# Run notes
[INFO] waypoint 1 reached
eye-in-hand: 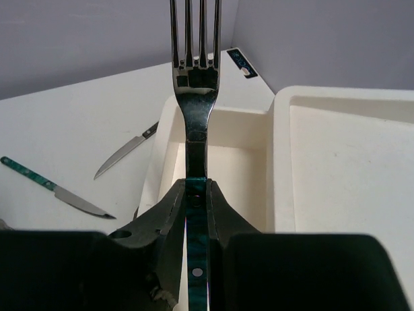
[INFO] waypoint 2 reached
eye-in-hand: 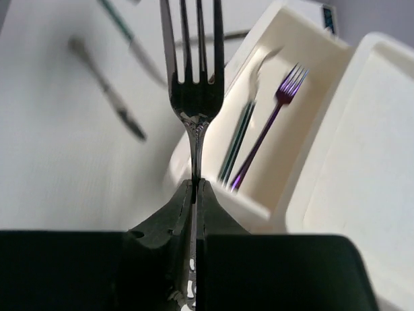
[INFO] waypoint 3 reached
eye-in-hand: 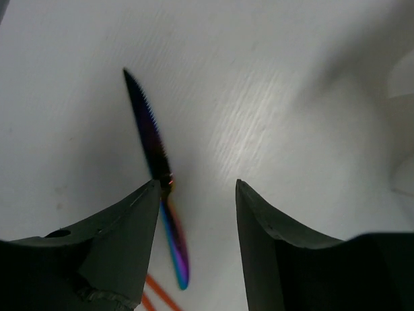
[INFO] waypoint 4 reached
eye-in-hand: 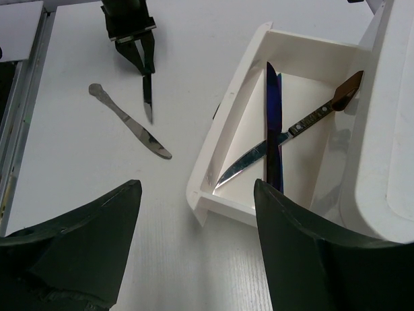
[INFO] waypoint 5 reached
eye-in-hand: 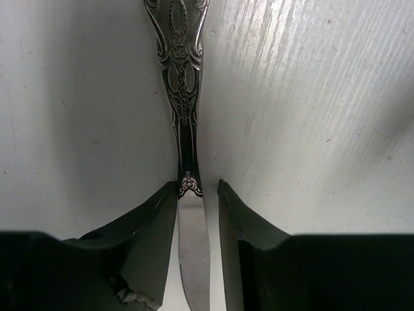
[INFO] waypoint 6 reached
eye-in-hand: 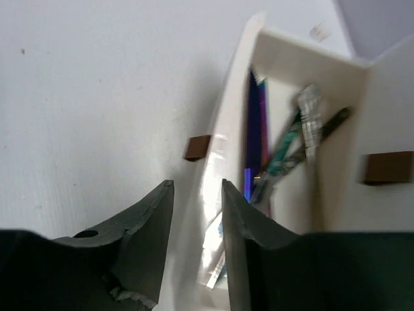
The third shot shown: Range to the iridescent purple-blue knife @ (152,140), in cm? 24.1 cm
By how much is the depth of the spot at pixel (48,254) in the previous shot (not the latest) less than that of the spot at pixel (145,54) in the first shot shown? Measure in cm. 59.2 cm
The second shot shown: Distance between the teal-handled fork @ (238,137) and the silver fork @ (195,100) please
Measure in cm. 19.3 cm
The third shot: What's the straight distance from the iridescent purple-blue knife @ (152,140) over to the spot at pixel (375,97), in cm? 21.2 cm
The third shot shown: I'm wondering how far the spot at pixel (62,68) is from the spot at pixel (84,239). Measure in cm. 21.1 cm
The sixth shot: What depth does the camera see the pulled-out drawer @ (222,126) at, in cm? 20.4 cm
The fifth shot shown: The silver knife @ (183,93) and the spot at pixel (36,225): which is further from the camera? the spot at pixel (36,225)
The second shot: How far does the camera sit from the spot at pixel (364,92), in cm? 28.1 cm
